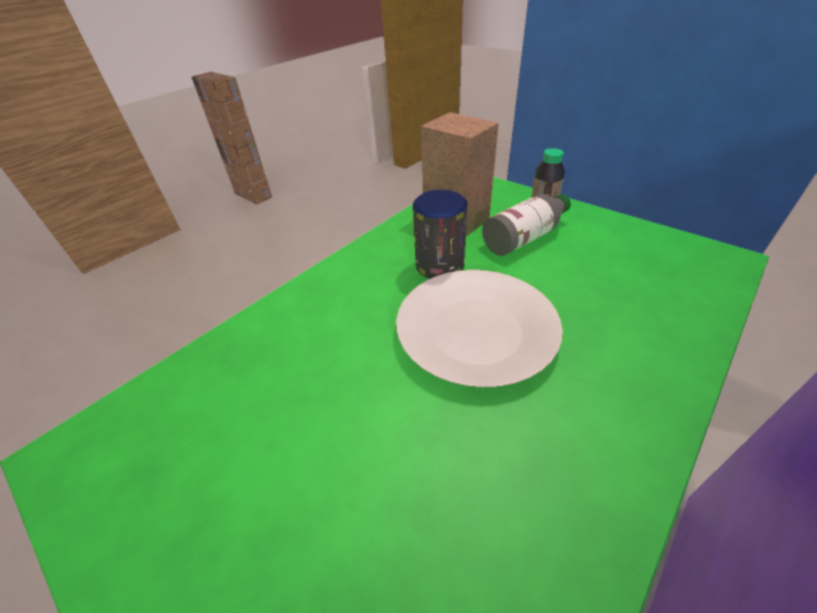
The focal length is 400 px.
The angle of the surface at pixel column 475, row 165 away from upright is 0°.
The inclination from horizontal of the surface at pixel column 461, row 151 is 90°.
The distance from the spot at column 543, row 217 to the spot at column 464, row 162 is 0.15 m.
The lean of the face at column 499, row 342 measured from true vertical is 90°.
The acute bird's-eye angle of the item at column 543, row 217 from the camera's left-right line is 36°.
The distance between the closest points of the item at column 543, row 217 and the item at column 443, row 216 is 0.05 m.
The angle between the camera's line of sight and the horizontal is 43°.
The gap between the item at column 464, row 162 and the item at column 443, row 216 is 0.05 m.
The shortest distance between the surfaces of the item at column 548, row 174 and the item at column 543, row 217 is 0.01 m.
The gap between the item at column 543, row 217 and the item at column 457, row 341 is 0.06 m.
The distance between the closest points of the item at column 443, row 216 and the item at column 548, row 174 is 0.19 m.
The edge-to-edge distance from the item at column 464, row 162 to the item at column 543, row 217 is 0.03 m.
